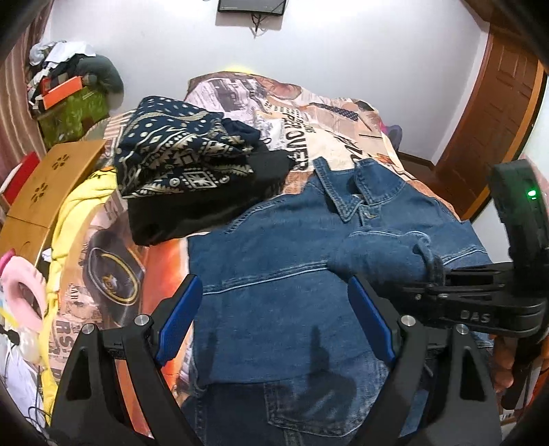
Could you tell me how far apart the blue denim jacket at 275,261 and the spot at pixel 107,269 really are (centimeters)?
roughly 24.6 cm
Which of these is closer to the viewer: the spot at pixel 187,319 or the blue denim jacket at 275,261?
the spot at pixel 187,319
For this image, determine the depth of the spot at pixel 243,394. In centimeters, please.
roughly 13.6 cm
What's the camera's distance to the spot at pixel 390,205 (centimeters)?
roughly 30.5 cm
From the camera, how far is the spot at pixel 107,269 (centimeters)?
roughly 23.0 cm
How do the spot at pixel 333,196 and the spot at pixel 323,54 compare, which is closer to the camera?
the spot at pixel 333,196
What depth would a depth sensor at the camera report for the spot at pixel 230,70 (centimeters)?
roughly 108.9 cm
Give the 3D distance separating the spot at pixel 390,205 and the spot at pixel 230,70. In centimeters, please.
roughly 132.6 cm
